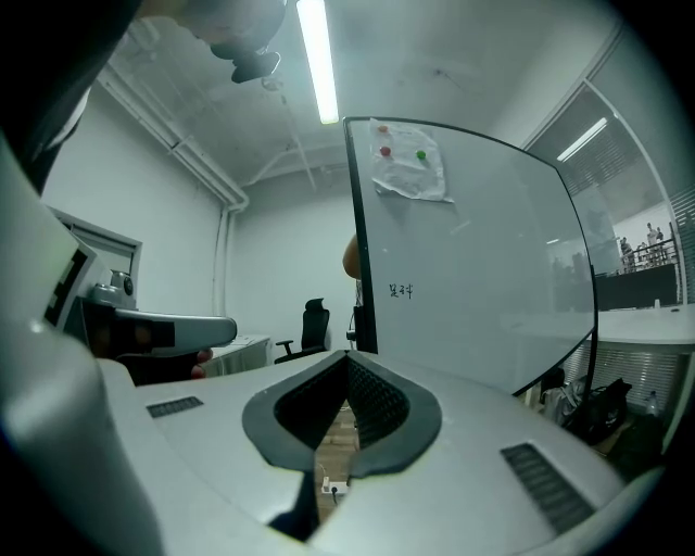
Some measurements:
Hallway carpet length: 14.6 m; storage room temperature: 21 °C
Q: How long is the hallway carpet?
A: The hallway carpet is 14.6 m long.
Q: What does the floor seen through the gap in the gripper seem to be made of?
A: Wood or wood-look planks
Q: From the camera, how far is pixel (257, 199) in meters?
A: The depth is 2.36 meters.
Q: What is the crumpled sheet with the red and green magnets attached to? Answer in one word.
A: Whiteboard
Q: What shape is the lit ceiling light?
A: A long, thin rectangle
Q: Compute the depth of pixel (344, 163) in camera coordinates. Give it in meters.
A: 2.29 meters.
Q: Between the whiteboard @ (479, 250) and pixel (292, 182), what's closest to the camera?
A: The closer one is the whiteboard @ (479, 250).
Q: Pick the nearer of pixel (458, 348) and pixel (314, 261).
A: Pixel (458, 348) is in front.
